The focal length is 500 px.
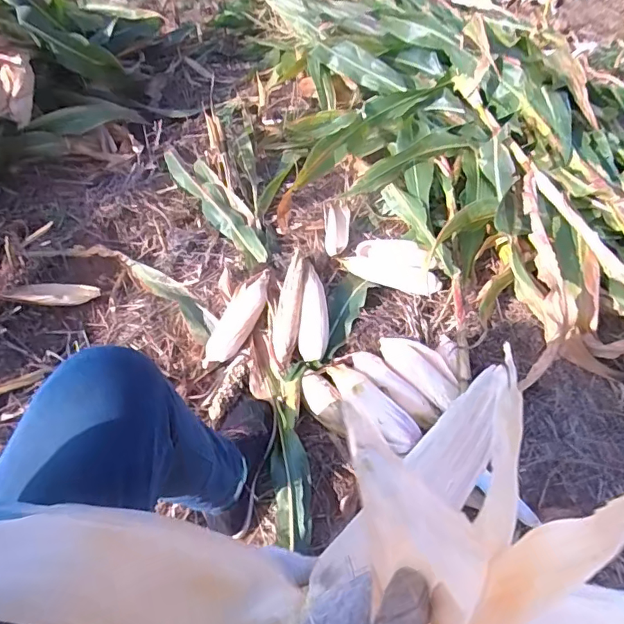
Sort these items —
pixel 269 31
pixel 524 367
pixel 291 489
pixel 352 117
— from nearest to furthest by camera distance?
1. pixel 291 489
2. pixel 524 367
3. pixel 352 117
4. pixel 269 31

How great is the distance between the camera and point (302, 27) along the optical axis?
80.74 inches

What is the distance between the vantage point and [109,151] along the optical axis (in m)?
1.639

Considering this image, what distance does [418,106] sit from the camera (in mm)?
1607

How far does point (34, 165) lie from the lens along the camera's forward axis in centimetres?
164.9

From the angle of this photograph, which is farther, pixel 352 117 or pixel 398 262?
pixel 352 117

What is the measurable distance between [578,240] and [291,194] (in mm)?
751

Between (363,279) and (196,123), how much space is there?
3.424 ft

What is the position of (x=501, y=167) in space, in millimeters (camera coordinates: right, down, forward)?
(493, -377, 1303)

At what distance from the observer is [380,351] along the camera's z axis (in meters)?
1.078

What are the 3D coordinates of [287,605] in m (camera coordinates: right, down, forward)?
(-0.015, 0.181, 0.308)

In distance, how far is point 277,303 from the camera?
112.1 cm

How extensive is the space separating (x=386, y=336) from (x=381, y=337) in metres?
0.013

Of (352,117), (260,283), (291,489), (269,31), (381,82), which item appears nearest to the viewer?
(291,489)

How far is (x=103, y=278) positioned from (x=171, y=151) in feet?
1.879

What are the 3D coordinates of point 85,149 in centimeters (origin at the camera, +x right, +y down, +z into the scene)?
(-71.1, -51.1, 157.0)

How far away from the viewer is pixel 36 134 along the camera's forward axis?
5.268ft

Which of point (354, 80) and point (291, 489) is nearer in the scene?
point (291, 489)

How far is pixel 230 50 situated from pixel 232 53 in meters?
0.025

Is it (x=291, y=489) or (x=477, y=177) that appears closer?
(x=291, y=489)

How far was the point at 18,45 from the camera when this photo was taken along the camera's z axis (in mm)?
1684

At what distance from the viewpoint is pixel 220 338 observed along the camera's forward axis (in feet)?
3.598

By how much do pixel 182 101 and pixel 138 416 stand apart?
206.4 centimetres
